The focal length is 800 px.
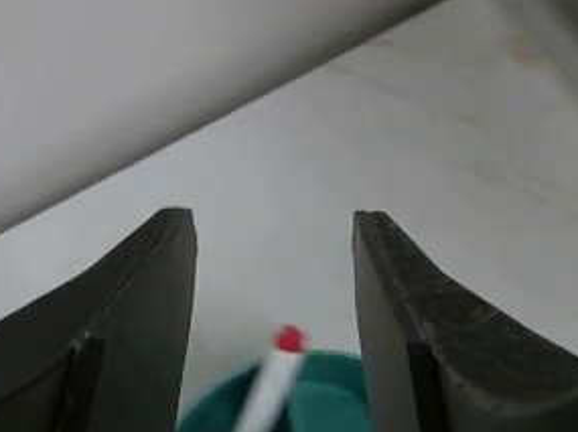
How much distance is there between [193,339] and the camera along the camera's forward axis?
17.16 inches

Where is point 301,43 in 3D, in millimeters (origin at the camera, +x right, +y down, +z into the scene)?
(8, -110, 500)

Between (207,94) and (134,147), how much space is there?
5.4cm

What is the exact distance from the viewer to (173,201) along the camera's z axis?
0.461 metres

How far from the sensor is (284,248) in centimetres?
45.9

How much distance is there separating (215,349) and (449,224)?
15.6 cm

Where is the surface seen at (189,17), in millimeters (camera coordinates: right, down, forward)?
(-52, -104, 410)

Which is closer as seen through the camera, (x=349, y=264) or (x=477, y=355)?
(x=477, y=355)

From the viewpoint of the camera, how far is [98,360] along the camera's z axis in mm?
83

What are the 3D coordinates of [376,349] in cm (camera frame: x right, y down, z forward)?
(1.1, 1.7, 10.4)

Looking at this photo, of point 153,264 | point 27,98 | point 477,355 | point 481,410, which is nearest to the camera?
point 481,410

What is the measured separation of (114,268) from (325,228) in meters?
0.357

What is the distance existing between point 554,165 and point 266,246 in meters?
0.192

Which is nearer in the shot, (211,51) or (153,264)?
(153,264)

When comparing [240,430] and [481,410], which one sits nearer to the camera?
[481,410]

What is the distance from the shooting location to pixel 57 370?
0.077 m

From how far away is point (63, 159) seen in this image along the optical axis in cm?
45.1

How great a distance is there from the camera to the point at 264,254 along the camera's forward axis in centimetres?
45.7

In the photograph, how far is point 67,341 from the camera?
0.087 m

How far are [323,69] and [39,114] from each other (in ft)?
0.603

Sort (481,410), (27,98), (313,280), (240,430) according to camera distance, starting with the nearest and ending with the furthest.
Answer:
(481,410) → (240,430) → (27,98) → (313,280)

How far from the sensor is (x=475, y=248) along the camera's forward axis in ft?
1.551

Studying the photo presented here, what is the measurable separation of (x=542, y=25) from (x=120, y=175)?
31.2 centimetres
